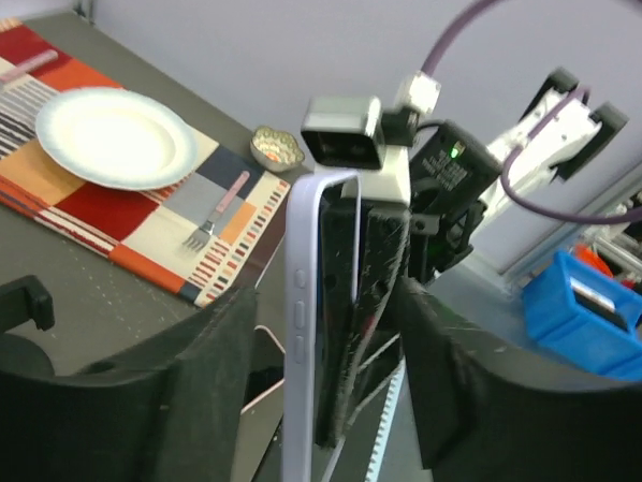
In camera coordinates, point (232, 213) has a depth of 25.3 inches.
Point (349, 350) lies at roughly 8.5 inches from the camera.
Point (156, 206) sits 23.0 inches from the camera.
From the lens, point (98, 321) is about 18.0 inches away.
